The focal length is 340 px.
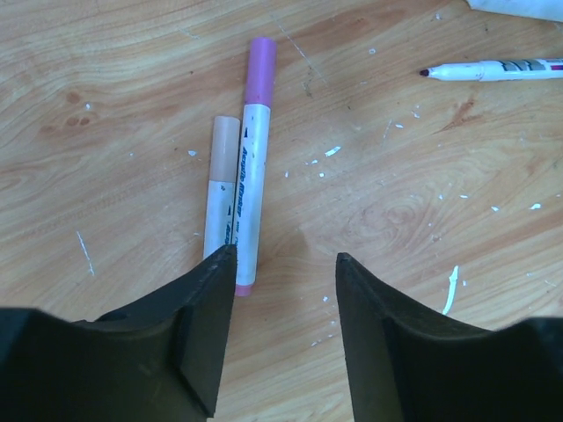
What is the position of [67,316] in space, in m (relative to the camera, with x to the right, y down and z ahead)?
(-0.109, 0.051, 0.169)

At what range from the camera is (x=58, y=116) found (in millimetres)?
157

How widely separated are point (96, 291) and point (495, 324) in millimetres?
224

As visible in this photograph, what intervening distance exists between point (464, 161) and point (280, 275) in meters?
0.118

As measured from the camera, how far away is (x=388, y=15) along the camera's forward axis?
6.77 inches

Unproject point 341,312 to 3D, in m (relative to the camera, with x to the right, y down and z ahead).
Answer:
(0.021, 0.037, 0.129)

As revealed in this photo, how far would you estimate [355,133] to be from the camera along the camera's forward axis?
17.7 centimetres

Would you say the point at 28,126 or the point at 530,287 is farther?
the point at 530,287

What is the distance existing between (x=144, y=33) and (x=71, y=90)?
0.042m

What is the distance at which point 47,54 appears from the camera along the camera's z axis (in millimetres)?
153

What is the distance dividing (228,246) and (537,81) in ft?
0.622

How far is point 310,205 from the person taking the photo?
0.179 metres

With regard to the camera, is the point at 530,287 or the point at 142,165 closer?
the point at 142,165

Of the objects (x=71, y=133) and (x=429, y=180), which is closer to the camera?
(x=71, y=133)

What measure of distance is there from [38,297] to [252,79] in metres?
0.148

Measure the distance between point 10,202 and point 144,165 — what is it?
0.064 meters

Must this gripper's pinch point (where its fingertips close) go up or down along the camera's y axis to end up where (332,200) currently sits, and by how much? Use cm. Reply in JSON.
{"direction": "up", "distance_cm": 2.5}

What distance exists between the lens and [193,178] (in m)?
0.169

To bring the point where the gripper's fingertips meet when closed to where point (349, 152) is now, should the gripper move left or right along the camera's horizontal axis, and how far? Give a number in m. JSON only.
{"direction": "right", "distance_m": 0.033}

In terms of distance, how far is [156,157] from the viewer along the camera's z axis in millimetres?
165

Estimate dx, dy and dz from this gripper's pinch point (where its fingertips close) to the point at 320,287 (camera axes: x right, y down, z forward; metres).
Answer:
(0.019, 0.021, 0.036)

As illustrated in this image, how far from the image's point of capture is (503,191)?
193mm

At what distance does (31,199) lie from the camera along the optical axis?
160mm

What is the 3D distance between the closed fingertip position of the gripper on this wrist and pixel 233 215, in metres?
0.037

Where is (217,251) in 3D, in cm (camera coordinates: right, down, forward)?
(-2.8, 1.5, 13.9)
